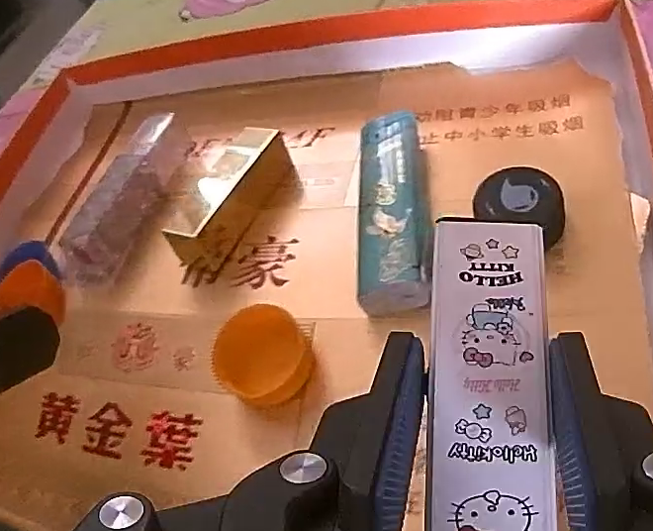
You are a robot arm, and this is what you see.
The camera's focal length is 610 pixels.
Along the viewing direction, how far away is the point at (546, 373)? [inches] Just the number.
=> 4.5
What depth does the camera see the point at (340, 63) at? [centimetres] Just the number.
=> 27.4
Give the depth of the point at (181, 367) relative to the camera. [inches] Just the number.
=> 8.1
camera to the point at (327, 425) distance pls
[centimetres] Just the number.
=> 10.0
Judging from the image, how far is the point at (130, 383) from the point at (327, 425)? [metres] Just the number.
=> 0.131
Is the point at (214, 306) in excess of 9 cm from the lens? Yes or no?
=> Yes.
